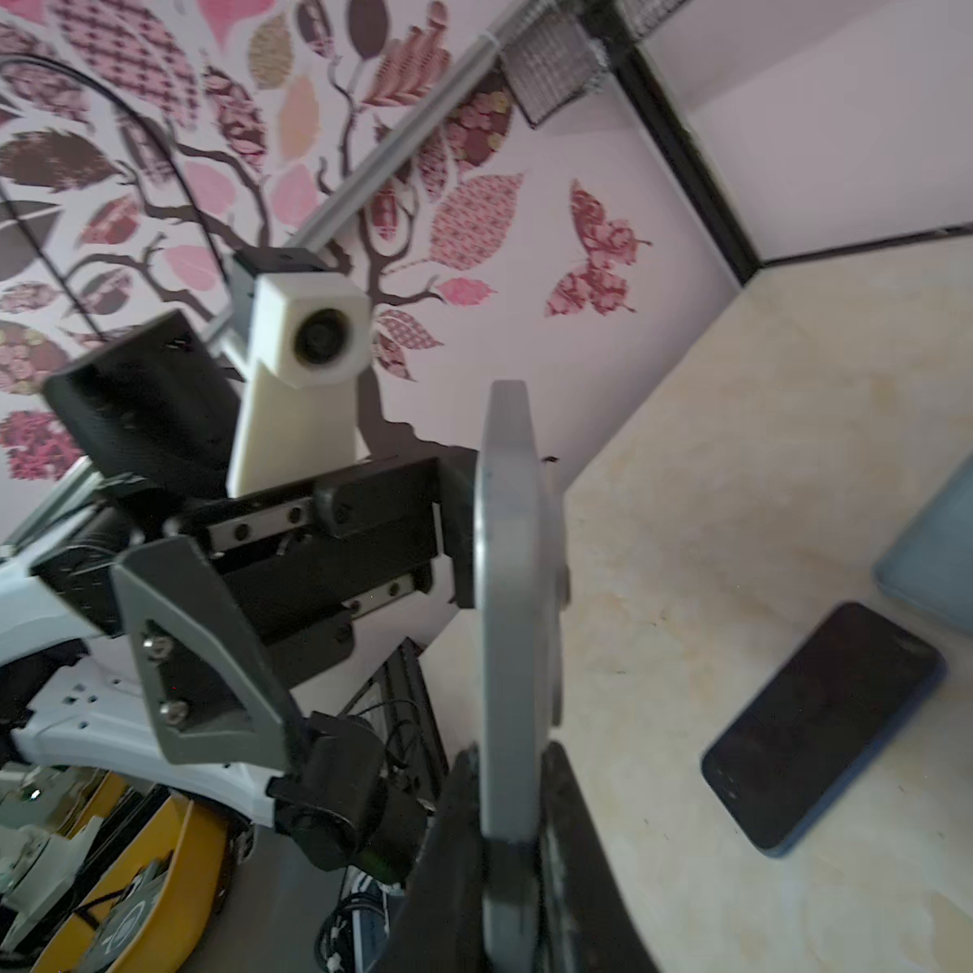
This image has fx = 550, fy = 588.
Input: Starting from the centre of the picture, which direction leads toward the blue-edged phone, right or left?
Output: Right
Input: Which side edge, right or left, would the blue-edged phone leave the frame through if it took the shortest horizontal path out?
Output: Right
